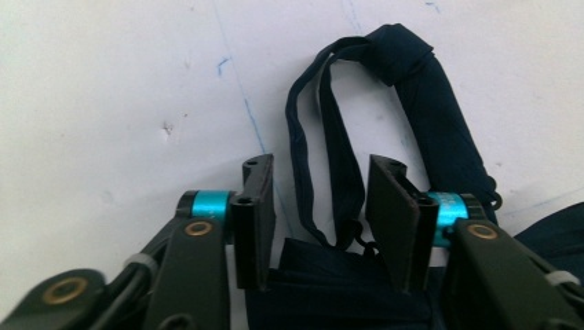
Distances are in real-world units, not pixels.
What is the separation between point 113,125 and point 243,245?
83 millimetres

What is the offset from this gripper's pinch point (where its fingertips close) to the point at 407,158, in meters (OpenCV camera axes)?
(0.035, -0.010, 0.003)

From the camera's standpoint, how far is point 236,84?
12.1 centimetres

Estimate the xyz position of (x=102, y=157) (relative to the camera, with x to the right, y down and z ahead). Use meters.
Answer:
(-0.073, -0.003, 0.114)

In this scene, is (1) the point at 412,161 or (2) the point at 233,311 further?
(1) the point at 412,161

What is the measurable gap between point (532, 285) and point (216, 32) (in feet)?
0.424

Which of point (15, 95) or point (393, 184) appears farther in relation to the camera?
point (15, 95)

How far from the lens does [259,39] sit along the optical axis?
125mm

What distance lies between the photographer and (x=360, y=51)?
0.369 ft

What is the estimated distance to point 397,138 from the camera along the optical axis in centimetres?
11.8

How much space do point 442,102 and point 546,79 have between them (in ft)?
0.191

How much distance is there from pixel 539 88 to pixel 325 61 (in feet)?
0.300

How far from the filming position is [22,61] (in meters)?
0.121

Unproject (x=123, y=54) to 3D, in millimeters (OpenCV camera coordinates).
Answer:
(-70, -46, 123)

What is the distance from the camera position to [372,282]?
0.077m

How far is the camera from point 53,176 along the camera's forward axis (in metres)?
0.112

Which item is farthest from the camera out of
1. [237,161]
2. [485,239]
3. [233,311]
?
[237,161]

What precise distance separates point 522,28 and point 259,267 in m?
0.149

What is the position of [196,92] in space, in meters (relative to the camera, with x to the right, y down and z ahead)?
(-0.039, -0.029, 0.120)

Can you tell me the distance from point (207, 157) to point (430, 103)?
8.5 cm

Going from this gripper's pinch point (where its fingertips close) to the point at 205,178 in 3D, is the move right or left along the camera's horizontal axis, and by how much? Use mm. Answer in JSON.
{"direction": "left", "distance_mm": 42}

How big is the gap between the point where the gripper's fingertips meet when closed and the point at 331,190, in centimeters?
0.6

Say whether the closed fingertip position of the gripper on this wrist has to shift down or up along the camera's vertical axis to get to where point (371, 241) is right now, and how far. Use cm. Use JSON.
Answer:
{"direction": "down", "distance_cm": 1.9}

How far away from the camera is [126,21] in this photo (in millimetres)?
126

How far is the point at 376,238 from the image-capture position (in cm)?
8.7

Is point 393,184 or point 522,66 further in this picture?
point 522,66

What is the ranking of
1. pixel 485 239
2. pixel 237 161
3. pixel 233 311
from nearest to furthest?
1. pixel 485 239
2. pixel 233 311
3. pixel 237 161
